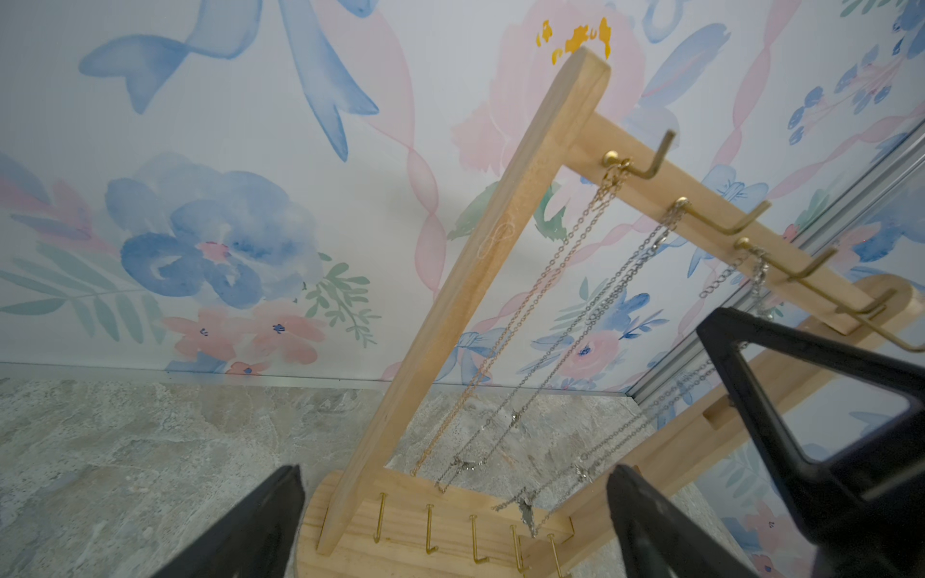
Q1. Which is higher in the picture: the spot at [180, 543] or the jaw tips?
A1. the jaw tips

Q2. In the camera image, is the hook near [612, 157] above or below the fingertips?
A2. above

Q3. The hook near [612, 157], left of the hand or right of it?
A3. right

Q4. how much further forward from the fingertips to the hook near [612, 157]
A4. 77 millimetres

